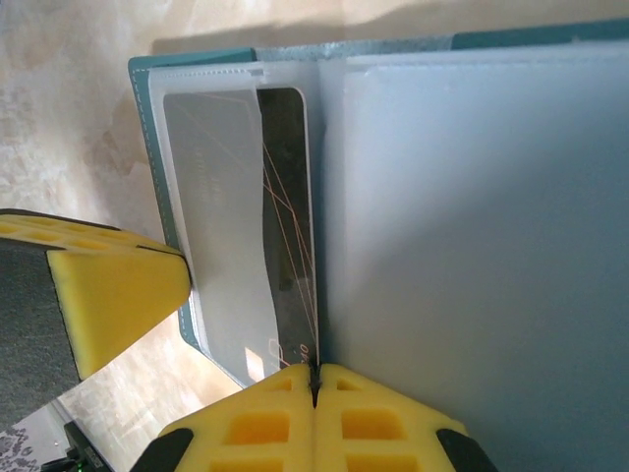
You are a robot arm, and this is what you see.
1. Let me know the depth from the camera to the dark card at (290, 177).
approx. 3.1 in
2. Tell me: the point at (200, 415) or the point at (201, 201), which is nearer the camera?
the point at (200, 415)
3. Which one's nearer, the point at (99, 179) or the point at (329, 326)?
the point at (329, 326)
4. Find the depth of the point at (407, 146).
approx. 2.4 in
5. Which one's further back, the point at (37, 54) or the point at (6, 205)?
the point at (6, 205)
